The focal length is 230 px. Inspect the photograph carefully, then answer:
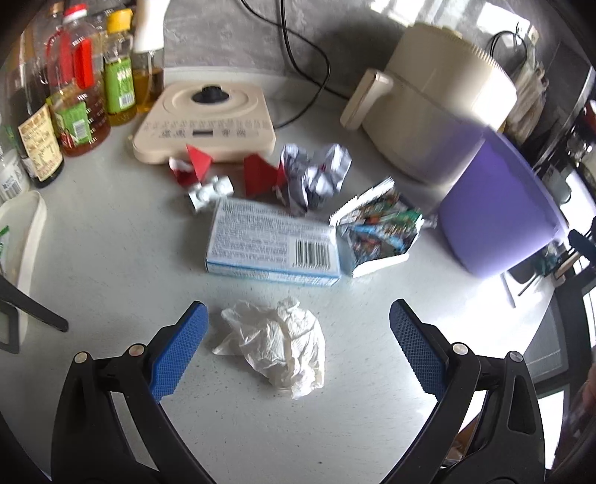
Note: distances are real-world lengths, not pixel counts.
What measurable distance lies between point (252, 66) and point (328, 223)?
1.117 ft

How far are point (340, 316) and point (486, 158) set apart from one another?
0.847ft

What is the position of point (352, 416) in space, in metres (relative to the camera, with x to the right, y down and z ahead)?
(0.042, 0.136, 0.133)

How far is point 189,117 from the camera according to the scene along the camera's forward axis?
237 mm

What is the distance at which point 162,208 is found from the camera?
0.617 ft

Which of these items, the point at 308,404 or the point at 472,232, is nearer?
the point at 308,404

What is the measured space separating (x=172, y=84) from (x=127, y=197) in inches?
9.82

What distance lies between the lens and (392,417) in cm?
13.6

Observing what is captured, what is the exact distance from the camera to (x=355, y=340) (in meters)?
0.171

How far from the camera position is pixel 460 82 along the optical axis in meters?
0.192

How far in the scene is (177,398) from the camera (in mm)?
111

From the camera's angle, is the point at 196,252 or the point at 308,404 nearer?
the point at 308,404

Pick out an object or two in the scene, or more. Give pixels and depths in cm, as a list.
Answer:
- crumpled tissue [276,348]: 13.4 cm

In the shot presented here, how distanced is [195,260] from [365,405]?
180mm

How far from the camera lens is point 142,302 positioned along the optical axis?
0.458ft

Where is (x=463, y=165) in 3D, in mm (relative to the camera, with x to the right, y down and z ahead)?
(290, -128, 307)

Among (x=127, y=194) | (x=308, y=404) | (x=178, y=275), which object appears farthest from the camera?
(x=127, y=194)

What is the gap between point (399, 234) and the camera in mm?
189
